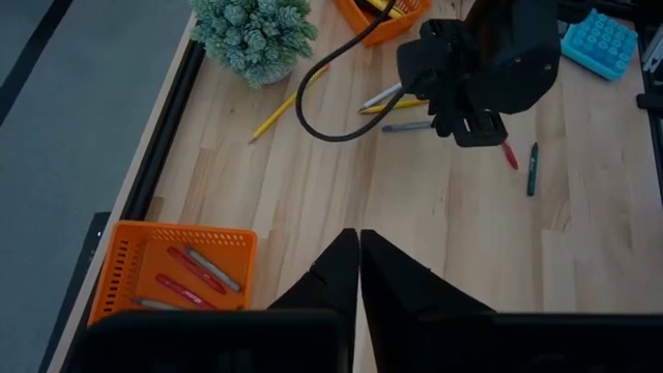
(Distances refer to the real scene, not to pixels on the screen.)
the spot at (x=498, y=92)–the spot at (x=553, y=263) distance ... 30cm
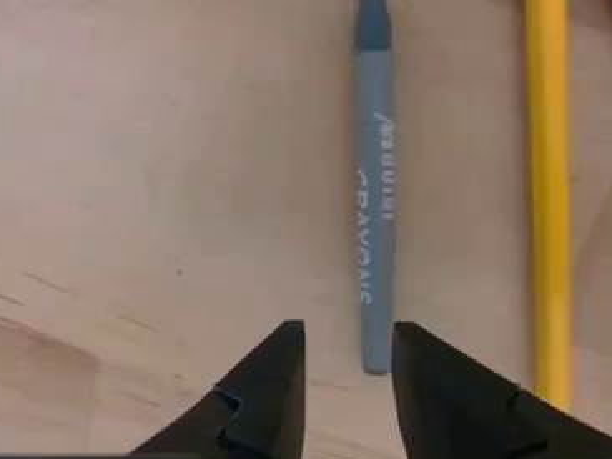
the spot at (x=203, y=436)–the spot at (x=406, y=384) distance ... 4cm
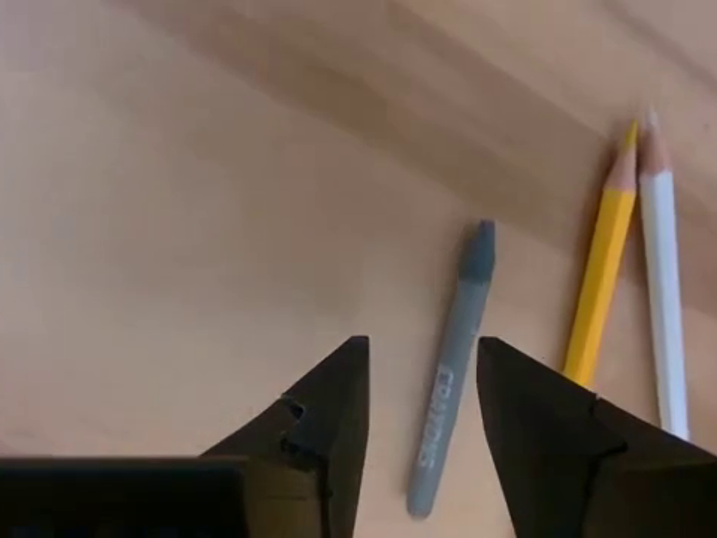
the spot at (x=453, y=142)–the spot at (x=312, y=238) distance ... 4cm
